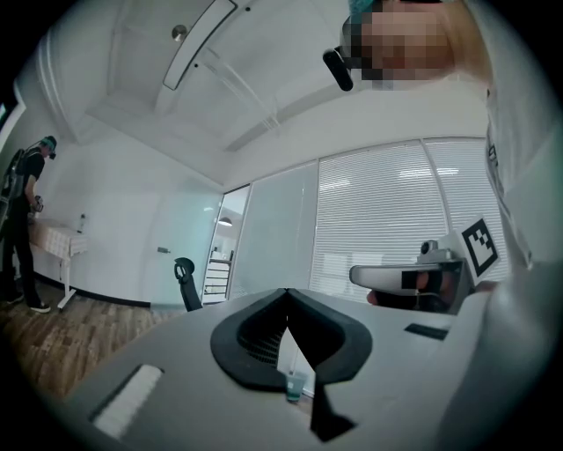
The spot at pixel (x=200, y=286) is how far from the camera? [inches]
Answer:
The depth is 84.7 inches.
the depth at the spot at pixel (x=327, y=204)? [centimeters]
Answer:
I'd estimate 119.7 centimeters.
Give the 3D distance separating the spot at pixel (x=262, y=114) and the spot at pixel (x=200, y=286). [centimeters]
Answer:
approx 313.0 centimeters
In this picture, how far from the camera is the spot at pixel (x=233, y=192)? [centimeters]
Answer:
The spot at pixel (x=233, y=192) sits about 249.7 centimeters away.
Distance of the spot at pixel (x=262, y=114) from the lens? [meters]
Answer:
1.659 meters.
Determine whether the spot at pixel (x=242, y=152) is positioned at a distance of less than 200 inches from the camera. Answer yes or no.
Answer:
yes
